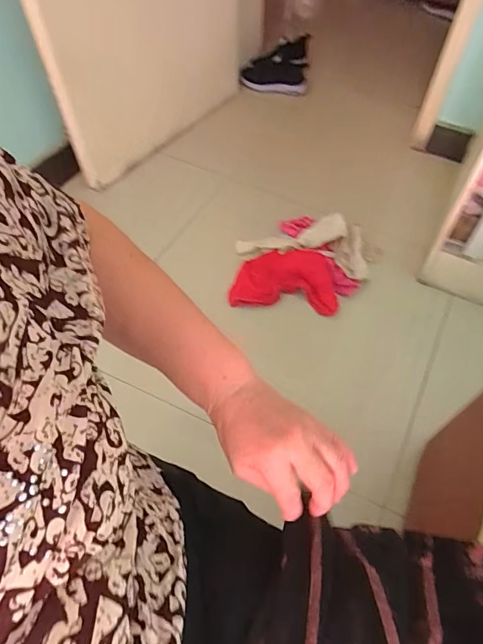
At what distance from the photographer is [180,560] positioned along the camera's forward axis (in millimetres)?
290

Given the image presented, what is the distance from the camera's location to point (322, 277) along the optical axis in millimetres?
1143

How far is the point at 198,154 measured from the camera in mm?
1513

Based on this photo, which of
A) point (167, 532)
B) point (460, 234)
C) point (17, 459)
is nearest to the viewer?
point (17, 459)

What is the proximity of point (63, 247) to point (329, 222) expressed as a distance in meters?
0.998

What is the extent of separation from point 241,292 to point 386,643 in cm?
95.7

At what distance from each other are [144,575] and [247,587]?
97 millimetres

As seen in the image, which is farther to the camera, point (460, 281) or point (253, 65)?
point (253, 65)

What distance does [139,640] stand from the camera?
24.7cm

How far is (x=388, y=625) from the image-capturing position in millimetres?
303

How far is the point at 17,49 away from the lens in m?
1.094

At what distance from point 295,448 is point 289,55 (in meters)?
1.832

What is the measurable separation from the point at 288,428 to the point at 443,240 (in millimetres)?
972

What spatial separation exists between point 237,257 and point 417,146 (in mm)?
945

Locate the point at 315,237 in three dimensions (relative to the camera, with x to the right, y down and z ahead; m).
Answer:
(0.216, -0.233, 1.203)

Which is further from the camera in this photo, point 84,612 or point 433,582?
point 433,582

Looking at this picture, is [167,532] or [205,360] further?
[205,360]

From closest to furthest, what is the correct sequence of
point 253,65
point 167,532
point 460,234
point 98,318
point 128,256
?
1. point 98,318
2. point 167,532
3. point 128,256
4. point 460,234
5. point 253,65

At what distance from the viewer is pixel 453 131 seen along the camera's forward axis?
153.3 cm

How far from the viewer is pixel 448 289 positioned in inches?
45.57

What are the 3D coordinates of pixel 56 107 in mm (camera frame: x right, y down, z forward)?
(-484, -561, 1210)

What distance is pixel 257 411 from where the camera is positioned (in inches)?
14.26

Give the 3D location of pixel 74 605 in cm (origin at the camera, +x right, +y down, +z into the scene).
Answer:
(-7.9, 13.6, 19.1)
